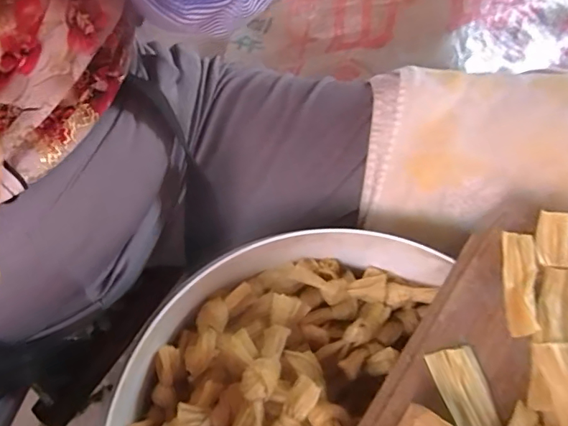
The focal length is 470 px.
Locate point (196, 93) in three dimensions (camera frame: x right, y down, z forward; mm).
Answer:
(-68, -92, 358)

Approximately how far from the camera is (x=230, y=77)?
38.8cm

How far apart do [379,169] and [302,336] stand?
137 mm

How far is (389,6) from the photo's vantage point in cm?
63.2

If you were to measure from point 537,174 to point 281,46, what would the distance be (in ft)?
1.45

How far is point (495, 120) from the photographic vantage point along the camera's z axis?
351mm

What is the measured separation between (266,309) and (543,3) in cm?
53.8

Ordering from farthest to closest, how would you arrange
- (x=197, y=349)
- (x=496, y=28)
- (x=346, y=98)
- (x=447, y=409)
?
1. (x=496, y=28)
2. (x=346, y=98)
3. (x=197, y=349)
4. (x=447, y=409)

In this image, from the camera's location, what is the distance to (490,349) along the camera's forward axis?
29.7 centimetres

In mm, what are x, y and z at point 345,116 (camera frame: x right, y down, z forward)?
(46, -74, 368)

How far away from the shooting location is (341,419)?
300mm

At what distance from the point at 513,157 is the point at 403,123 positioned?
79mm

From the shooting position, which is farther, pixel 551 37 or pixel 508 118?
pixel 551 37

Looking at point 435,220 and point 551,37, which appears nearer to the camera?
point 435,220

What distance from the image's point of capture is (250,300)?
0.36 meters

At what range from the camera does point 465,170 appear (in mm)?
351

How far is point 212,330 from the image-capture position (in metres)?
0.34

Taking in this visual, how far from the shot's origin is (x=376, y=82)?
14.97 inches

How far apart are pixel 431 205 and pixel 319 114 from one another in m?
0.11

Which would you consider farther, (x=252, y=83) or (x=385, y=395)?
(x=252, y=83)

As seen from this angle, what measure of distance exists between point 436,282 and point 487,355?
7.7 cm

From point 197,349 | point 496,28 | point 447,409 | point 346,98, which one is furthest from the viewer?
point 496,28

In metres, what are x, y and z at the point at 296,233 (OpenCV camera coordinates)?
(0.008, 0.014, 0.333)
